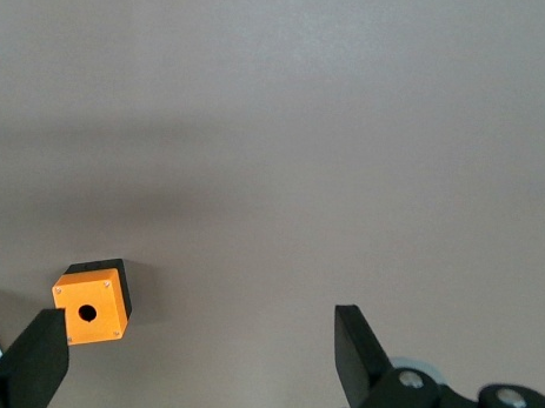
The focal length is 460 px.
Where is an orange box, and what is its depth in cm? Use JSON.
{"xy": [92, 305], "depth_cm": 54.1}
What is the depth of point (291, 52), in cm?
55.4
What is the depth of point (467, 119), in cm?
56.9
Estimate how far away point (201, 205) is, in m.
0.59
